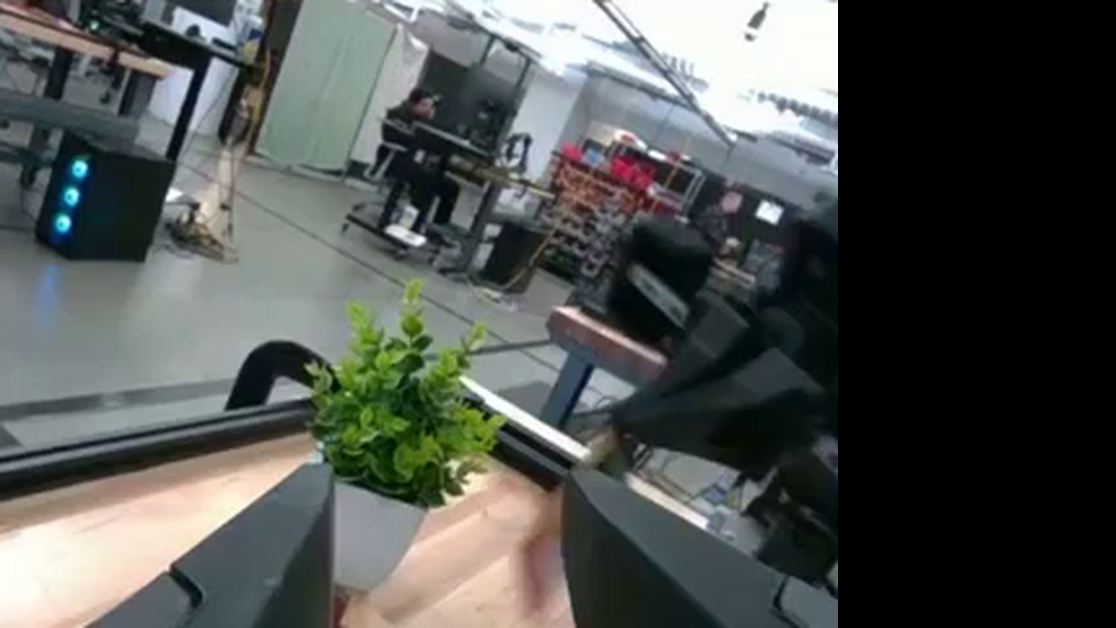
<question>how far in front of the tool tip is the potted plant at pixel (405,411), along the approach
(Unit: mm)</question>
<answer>Close to 343 millimetres.</answer>
